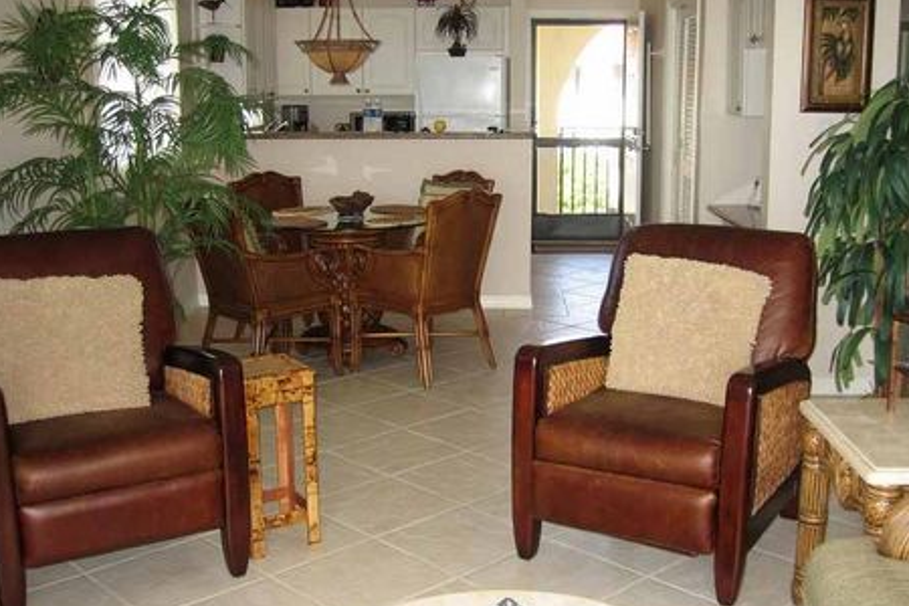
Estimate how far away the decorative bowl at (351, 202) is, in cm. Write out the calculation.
Opposite edges: (332, 208), (374, 196)
Real span ≈ 22.3 cm
Span in pixels = √((374 - 332)² + (208 - 196)²) = 44 px
Focal length ≈ 1080 px
Distance from the camera = focal length × real span / span in pixels = 1080 × 22.3 / 44 = 547.4 cm
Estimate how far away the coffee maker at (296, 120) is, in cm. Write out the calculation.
Opposite edges: (280, 117), (309, 117)
Real span ≈ 25.4 cm
Span in pixels = 309 - 280 = 29 px
Distance from the camera = focal length × real span / span in pixels = 1080 × 25.4 / 29 = 945.9 cm
